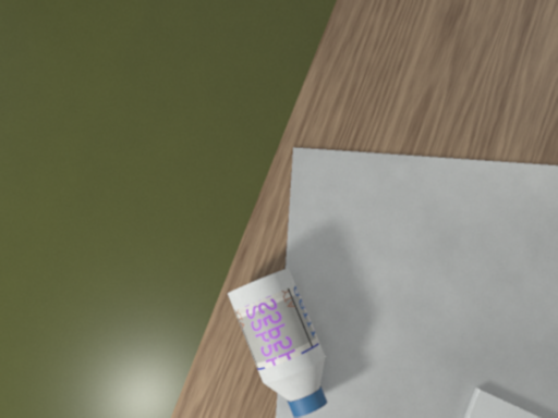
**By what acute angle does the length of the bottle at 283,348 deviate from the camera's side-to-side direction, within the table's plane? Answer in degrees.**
68

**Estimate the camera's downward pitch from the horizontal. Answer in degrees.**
81

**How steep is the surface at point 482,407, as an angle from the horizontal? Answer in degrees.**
0

